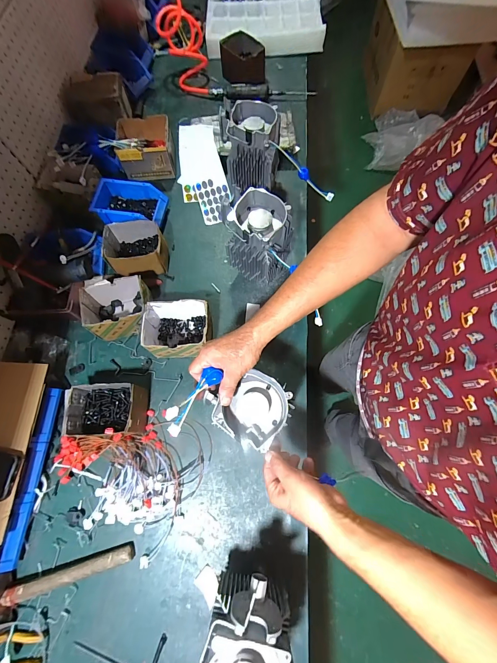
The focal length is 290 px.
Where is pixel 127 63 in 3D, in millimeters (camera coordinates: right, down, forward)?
(-380, -840, 902)

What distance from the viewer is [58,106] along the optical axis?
2.711 ft

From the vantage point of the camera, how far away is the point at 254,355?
1.448 ft

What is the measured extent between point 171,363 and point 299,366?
30.9cm

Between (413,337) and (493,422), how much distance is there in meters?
0.11

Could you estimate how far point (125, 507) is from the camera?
1.923ft

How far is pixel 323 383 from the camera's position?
1380 mm

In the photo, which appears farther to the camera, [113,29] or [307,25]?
[307,25]

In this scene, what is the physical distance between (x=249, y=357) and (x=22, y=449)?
49.9cm

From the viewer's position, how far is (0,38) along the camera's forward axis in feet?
2.08

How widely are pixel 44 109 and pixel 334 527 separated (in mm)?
1143

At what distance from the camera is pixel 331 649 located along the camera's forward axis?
3.540 feet

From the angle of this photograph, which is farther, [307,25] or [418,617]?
[307,25]

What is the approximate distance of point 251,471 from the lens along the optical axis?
62.7 centimetres

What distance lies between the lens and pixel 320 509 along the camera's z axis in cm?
36.9

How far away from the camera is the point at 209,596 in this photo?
551 millimetres

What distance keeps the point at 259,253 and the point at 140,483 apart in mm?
546

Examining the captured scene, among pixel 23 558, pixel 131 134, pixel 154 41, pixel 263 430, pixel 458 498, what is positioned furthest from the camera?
pixel 154 41

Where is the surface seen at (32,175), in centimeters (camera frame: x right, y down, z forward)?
(-56.4, -40.8, 75.1)

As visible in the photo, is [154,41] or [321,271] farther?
[154,41]

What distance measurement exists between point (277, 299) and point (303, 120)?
0.83 m

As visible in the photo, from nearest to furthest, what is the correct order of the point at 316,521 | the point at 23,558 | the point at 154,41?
the point at 316,521, the point at 23,558, the point at 154,41

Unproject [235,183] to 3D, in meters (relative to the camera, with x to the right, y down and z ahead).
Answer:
(-0.037, -0.410, 0.798)
